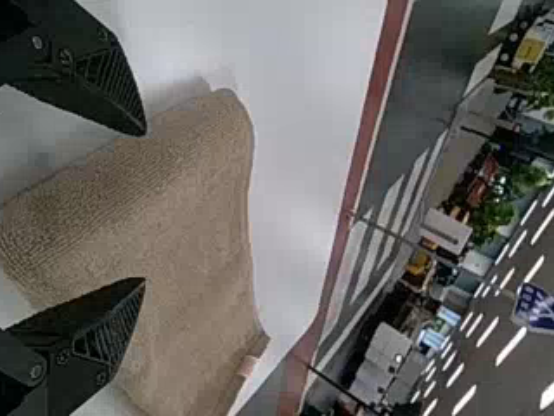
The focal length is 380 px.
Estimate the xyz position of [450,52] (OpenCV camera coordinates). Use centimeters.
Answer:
(202.0, -179.9, 427.3)

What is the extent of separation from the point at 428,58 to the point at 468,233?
15.443 ft

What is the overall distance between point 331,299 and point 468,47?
12.328ft

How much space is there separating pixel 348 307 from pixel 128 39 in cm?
604.4

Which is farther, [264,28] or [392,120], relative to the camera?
[392,120]

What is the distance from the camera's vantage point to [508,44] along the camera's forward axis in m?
7.387

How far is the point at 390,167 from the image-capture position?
4283 millimetres

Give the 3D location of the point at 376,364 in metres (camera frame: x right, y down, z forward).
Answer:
(2.309, 3.629, 8.616)

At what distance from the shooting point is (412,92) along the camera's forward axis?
3.708m

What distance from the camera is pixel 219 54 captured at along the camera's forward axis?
27.8 centimetres

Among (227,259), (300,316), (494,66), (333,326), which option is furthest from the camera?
(494,66)

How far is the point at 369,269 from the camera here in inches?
229.27

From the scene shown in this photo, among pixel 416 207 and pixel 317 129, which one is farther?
pixel 416 207

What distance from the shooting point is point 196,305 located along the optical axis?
35.0 centimetres

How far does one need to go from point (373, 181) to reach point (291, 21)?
3748 mm

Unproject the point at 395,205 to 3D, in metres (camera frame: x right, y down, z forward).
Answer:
(1.721, -0.038, 5.399)

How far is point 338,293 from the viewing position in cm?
490.4

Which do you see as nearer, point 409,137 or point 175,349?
point 175,349

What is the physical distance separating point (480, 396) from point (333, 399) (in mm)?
3076

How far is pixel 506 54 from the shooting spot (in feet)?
24.418

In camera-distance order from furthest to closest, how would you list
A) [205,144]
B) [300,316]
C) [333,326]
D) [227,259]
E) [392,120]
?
[333,326] → [392,120] → [300,316] → [227,259] → [205,144]

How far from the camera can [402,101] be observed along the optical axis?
3.557 metres

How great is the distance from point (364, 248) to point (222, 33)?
484.2 cm
